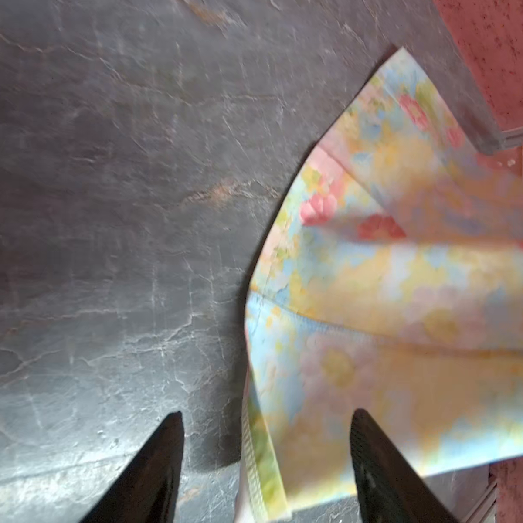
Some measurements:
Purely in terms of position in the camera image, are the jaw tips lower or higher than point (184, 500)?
higher

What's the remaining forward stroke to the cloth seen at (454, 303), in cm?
12.6

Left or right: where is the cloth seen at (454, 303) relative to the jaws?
right

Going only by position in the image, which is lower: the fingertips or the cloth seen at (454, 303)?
the fingertips

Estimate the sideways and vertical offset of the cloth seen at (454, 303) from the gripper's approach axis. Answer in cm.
14.5 right, 4.4 down

